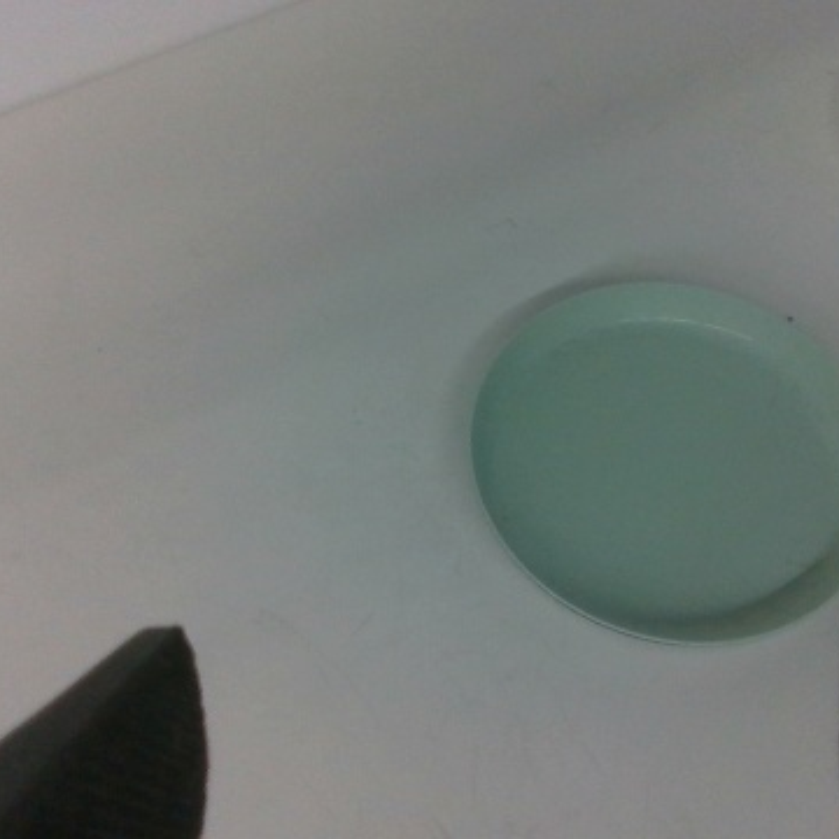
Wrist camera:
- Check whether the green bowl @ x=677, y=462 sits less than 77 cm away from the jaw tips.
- Yes
